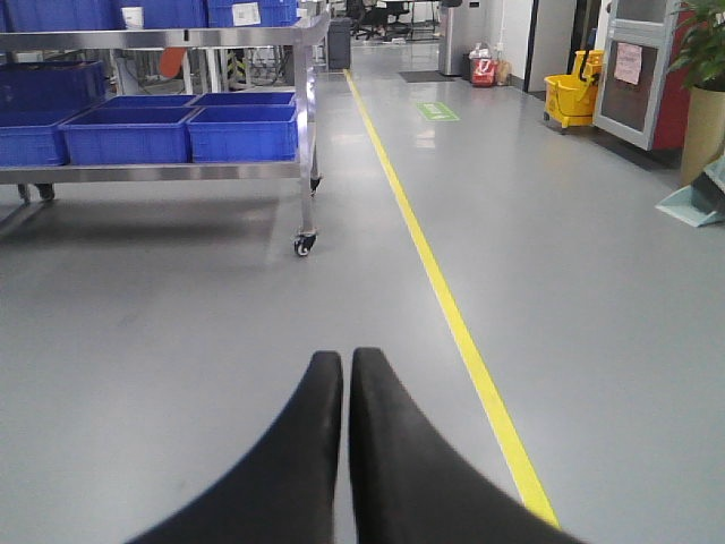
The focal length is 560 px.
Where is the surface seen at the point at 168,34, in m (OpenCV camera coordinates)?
(-0.619, -0.722, 1.918)

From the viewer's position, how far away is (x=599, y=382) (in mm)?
1561

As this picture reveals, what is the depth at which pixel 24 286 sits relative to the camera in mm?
2085

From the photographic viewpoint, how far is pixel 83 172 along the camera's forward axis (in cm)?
210.7

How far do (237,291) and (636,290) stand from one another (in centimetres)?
143.2

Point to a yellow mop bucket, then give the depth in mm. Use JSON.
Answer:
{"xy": [572, 96], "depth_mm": 3856}

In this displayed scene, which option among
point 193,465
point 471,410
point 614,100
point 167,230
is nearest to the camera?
point 193,465

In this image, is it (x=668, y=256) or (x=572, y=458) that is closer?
(x=572, y=458)

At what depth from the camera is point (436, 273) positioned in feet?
7.007

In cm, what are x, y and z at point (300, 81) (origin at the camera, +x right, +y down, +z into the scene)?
(-17.8, -59.7, 201.9)

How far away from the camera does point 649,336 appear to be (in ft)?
5.789

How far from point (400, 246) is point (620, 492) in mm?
1309

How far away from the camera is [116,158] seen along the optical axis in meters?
2.183

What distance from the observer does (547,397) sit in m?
1.507

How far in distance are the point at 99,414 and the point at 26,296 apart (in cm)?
79.2

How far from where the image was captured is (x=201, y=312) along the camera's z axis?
190.0cm

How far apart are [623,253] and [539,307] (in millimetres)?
628

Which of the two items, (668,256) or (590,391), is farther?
(668,256)
